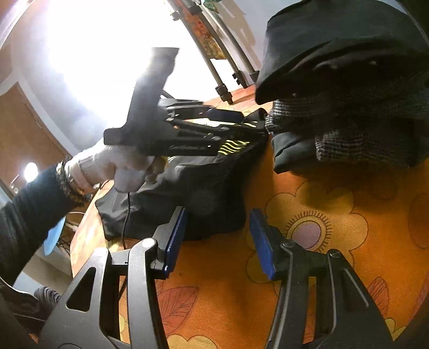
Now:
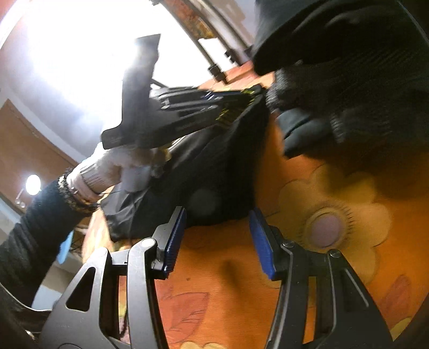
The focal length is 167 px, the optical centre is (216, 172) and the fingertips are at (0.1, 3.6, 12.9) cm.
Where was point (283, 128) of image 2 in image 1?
[276, 147]
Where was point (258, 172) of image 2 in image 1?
[250, 185]
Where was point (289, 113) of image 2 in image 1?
[281, 136]
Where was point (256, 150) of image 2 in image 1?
[250, 166]
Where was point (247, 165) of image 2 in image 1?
[241, 178]
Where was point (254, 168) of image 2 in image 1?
[247, 182]
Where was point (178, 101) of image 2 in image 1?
[184, 114]
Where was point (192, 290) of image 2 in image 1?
[182, 285]
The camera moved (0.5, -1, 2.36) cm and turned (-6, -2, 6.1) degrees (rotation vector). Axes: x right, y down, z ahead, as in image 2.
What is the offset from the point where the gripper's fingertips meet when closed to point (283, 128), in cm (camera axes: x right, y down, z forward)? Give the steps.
Same point in image 1: (276, 147)
Lens distortion: small
Corrected for the turn = (276, 147) rotated by (6, 2, -6.1) degrees = (280, 121)
Disparity in y = 121 - 128 = -7 px, too small to triangulate
Depth ≈ 12.1 cm
Right of the camera ≈ 5.3 cm
Down from the camera ≈ -3.5 cm
From the fingertips = (right, down, depth) - fingertips = (5.3, -3.5, 12.1) - (0.1, 3.6, 12.9) = (5.2, -7.1, -0.8) cm
Between the fingers? no
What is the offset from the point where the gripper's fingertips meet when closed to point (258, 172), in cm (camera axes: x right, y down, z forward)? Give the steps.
Same point in image 1: (250, 185)
Lens distortion: small
Corrected for the turn = (250, 185) rotated by (6, 2, -6.1) degrees = (256, 164)
Disparity in y = 164 - 172 = -8 px, too small to triangulate
Depth ≈ 16.3 cm
Right of the camera = (x - centre x) × depth / focal length = (258 - 216) × 16.3 / 167 = 4.1 cm
Down from the camera = (y - centre y) × depth / focal length = (172 - 172) × 16.3 / 167 = 0.0 cm
From the fingertips = (right, down, depth) - fingertips = (4.1, 0.0, 16.3) - (0.1, 3.6, 12.9) = (4.0, -3.6, 3.4) cm
Between the fingers? no
